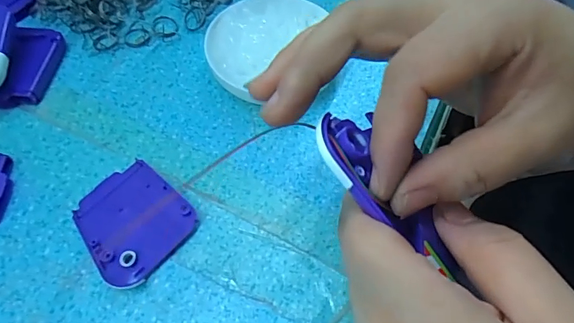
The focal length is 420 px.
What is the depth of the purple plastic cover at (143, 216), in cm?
22.5
